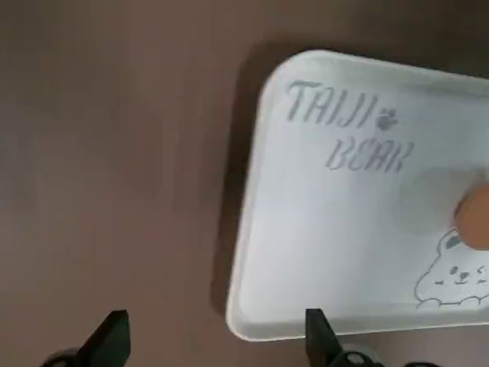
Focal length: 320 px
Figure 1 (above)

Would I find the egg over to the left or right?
right
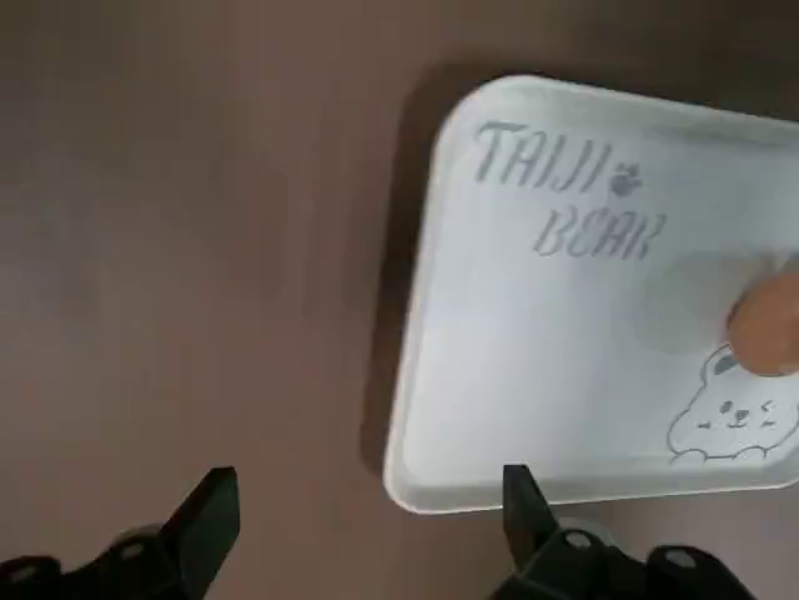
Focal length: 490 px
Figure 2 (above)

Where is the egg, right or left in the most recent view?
right
